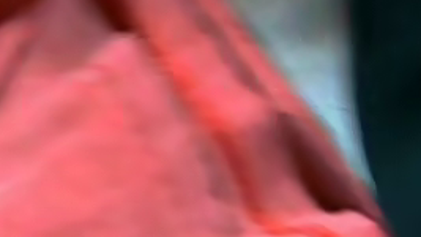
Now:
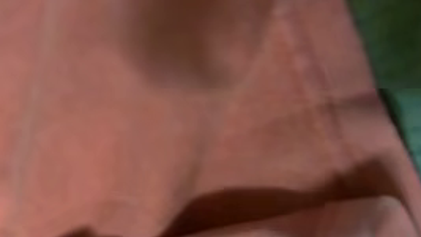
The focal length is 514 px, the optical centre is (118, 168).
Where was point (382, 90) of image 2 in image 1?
out of view
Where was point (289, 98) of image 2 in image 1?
out of view
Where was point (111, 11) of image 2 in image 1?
out of view
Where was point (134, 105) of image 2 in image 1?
out of view
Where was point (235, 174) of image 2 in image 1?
out of view
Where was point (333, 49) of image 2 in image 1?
out of view
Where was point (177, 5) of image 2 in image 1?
out of view
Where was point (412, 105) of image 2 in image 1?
out of view
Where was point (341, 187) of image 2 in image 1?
out of view
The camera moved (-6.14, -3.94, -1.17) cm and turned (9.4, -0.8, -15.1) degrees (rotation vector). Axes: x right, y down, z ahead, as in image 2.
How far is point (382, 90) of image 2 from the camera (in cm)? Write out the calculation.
In image 1: out of view, so can't triangulate
Depth by eye: about 13.2 cm
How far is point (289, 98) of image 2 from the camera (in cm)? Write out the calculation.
In image 1: out of view, so can't triangulate
Depth by eye: about 14.3 cm
